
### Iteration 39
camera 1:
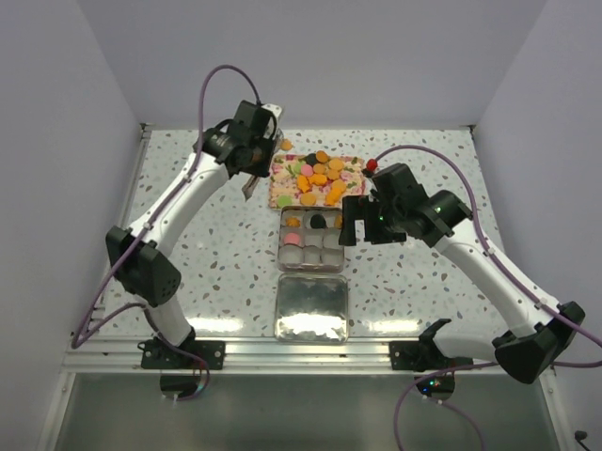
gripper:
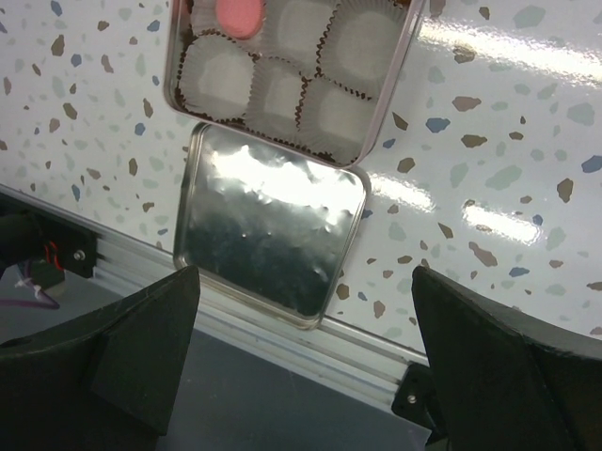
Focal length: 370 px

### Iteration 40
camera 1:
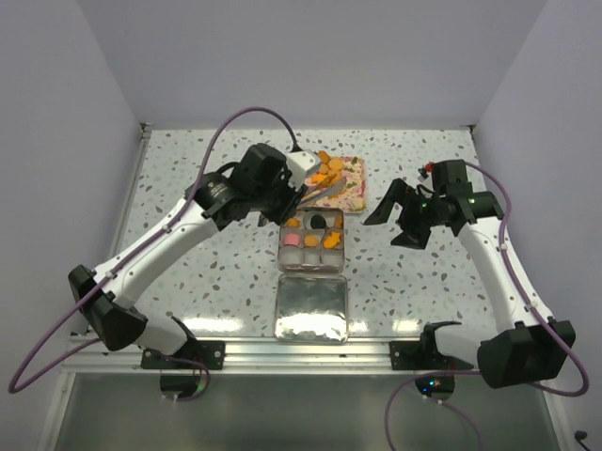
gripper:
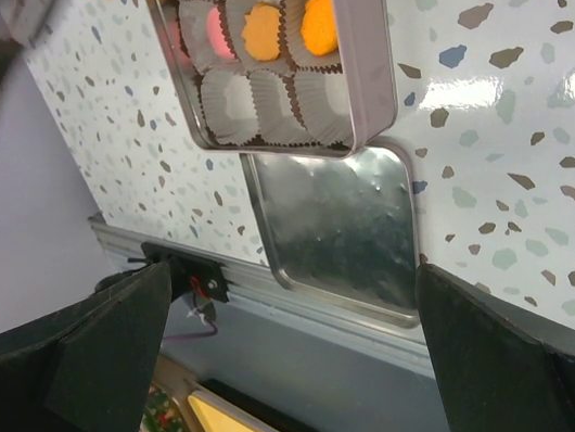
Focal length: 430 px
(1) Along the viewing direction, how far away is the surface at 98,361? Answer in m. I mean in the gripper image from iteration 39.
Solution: 0.079 m.
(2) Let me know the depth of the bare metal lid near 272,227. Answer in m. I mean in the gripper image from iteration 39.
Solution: 0.385 m.
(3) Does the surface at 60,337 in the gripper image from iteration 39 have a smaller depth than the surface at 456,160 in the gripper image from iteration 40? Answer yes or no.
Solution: Yes.
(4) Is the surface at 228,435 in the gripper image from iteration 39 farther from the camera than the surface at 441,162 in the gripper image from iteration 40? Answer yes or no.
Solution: Yes.
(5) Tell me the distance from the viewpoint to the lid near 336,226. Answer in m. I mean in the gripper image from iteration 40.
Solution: 0.412 m.
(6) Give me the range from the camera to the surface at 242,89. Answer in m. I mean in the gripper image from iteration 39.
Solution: 0.340 m.
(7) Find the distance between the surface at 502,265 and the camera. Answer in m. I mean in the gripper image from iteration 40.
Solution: 0.322 m.
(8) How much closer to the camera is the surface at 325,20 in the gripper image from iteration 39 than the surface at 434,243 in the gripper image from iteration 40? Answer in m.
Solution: 0.054 m.
